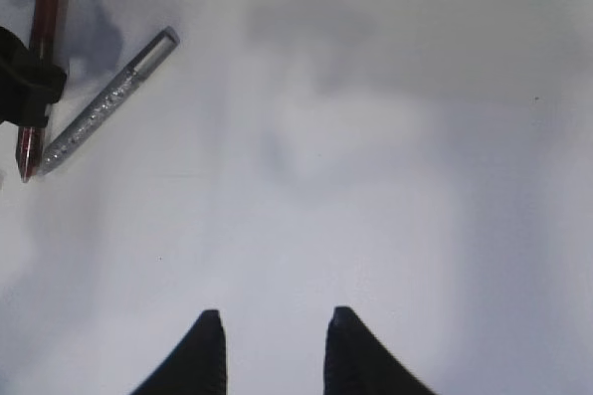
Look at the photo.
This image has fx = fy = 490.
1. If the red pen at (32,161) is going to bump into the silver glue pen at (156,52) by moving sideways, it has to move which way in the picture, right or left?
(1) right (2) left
1
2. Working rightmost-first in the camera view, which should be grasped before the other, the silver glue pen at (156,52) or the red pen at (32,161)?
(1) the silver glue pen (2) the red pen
1
